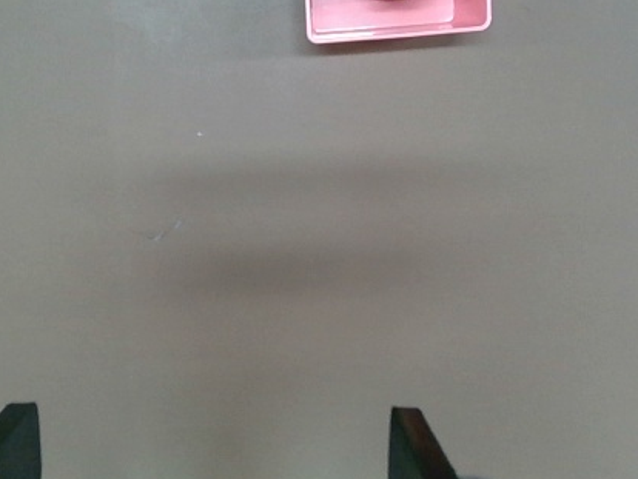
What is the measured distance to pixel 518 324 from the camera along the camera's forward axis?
2.059 feet

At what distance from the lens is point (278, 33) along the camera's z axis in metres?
0.524

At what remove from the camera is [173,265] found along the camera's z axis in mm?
581

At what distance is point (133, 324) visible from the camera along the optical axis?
59.7 cm

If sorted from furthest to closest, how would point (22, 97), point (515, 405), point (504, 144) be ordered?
1. point (515, 405)
2. point (504, 144)
3. point (22, 97)

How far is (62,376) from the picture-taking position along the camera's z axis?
60.8cm

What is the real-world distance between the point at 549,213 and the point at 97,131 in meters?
0.437

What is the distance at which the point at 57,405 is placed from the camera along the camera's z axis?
0.618m

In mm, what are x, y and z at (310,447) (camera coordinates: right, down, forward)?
(-11, 223, 654)

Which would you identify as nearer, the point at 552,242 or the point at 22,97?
the point at 22,97

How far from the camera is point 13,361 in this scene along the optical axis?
23.58 inches

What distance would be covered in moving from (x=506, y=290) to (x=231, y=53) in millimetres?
353

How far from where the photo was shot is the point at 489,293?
0.615 m

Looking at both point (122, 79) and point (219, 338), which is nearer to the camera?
point (122, 79)

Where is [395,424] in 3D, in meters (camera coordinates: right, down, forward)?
(0.018, 0.044, 0.148)

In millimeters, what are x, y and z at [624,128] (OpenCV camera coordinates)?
(283, -104, 576)

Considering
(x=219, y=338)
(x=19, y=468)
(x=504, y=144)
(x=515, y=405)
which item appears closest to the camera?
(x=19, y=468)

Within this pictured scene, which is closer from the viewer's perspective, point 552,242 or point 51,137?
point 51,137

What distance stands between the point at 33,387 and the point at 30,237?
16.6 centimetres

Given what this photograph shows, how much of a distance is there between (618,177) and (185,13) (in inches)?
17.03

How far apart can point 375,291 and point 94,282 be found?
0.280 meters

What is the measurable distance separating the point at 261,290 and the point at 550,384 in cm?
31.8

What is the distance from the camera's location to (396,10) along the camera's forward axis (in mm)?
526
